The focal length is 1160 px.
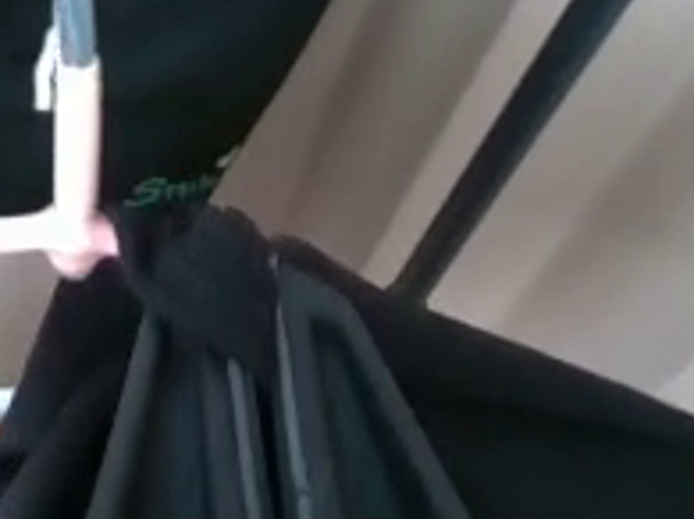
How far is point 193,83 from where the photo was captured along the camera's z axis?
746 millimetres

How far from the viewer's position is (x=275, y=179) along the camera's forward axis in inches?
38.56

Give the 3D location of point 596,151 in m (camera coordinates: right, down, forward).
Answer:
(0.169, -0.074, 0.847)

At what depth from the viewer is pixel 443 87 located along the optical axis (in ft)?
2.70

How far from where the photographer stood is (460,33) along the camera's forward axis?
0.78 meters

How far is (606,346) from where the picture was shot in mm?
958

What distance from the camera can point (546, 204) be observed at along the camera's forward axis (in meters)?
0.90

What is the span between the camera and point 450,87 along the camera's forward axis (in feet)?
2.69

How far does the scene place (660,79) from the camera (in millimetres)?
786

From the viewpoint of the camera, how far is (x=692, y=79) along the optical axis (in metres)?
0.78
